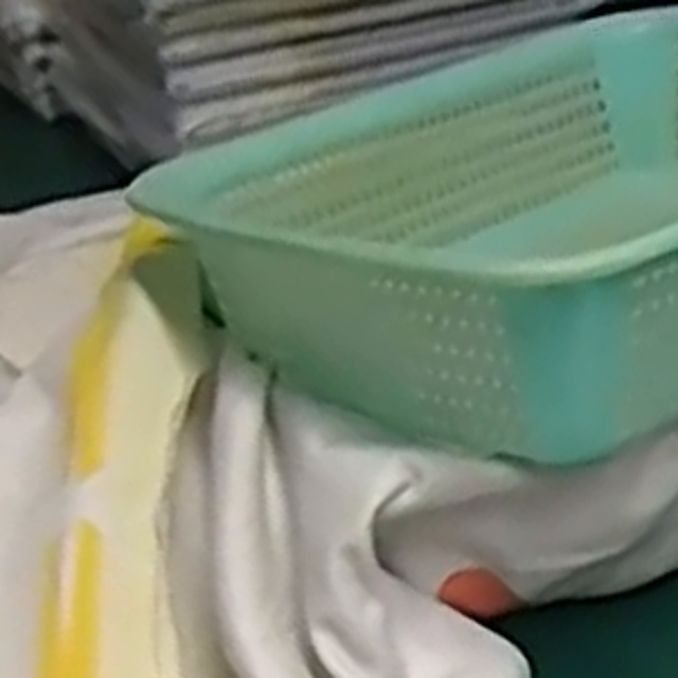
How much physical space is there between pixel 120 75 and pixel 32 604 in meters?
0.467

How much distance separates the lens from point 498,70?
2.111 feet

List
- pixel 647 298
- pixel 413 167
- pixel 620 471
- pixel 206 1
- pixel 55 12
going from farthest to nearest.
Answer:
1. pixel 55 12
2. pixel 206 1
3. pixel 413 167
4. pixel 620 471
5. pixel 647 298

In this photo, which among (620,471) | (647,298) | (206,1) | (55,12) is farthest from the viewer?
(55,12)

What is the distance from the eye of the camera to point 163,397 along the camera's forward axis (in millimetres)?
505

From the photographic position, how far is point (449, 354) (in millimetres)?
438

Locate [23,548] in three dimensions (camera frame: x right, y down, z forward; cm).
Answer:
(-9.7, 6.5, 48.1)

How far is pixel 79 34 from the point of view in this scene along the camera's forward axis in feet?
2.849

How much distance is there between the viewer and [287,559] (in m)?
0.459

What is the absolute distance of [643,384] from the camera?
438mm

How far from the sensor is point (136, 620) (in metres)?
0.464

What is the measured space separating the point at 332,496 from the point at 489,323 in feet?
0.234

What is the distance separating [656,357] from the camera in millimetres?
434

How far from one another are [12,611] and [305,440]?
0.101 meters

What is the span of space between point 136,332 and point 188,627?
10.1 centimetres

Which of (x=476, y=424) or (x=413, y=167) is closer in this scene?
(x=476, y=424)

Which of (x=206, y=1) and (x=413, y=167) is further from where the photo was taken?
(x=206, y=1)

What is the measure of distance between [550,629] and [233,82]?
0.352 meters

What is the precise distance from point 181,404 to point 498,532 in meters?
0.112

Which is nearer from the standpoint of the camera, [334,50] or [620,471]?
[620,471]

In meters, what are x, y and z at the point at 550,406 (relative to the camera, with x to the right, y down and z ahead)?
(0.060, 0.019, 0.434)

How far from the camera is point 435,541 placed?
0.475 m

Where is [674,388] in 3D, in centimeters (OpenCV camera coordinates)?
(9.9, 1.4, 44.8)
